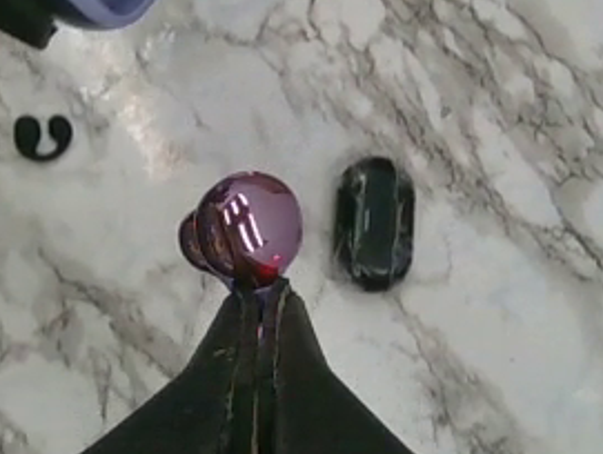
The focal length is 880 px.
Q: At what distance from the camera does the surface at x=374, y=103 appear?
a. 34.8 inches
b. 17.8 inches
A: b.
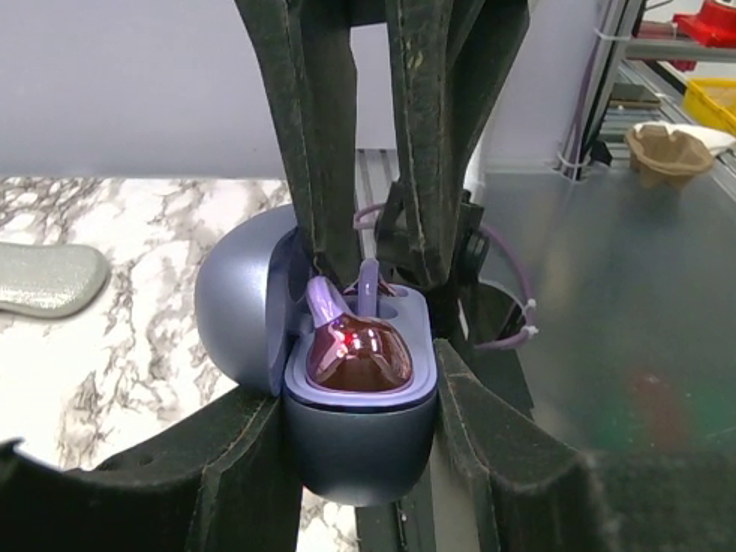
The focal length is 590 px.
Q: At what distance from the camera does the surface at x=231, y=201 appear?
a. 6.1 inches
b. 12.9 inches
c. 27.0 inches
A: c.
